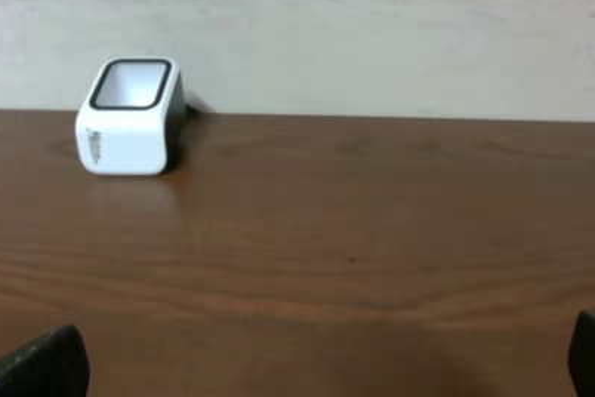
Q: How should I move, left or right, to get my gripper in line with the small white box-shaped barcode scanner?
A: left
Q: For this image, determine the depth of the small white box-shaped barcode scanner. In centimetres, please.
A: roughly 46.1 centimeters
